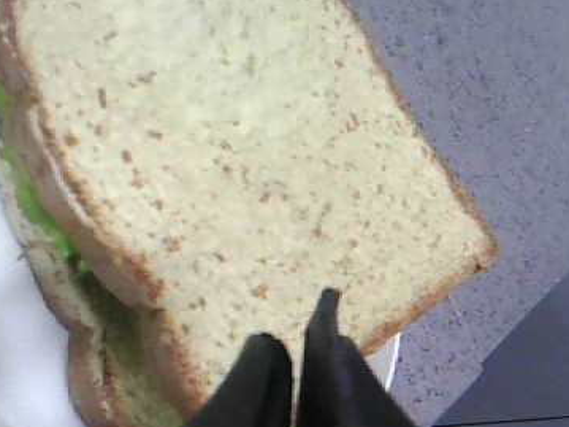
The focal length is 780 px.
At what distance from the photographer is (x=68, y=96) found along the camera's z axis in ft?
0.60

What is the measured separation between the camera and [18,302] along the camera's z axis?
21.5cm

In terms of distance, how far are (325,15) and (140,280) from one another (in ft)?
0.33

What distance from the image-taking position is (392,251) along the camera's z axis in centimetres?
22.1

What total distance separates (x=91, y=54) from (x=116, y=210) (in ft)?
0.13

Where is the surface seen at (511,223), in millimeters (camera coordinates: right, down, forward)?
(119, 5, 404)

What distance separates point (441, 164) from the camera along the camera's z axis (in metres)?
0.24

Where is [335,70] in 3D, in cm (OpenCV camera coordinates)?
(1.5, -4.2, 22.8)

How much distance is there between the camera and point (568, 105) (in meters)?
0.48

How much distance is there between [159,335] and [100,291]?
3.6 cm

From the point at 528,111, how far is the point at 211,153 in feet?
0.98

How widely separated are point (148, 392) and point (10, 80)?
0.09 meters

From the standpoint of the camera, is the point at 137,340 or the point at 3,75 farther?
the point at 137,340

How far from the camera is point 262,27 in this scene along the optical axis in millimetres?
218

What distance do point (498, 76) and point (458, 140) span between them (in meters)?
0.07

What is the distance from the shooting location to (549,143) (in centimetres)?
45.5

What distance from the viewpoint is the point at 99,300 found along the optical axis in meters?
0.21

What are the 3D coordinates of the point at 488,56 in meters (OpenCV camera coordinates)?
(0.115, -0.088, 0.433)

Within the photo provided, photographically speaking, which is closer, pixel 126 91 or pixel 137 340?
pixel 126 91

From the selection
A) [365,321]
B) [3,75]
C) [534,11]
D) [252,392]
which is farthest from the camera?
[534,11]

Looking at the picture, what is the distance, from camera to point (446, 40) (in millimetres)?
406

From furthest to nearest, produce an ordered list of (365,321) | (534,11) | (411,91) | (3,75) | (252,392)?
(534,11) → (411,91) → (365,321) → (3,75) → (252,392)

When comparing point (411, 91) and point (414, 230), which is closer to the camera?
point (414, 230)
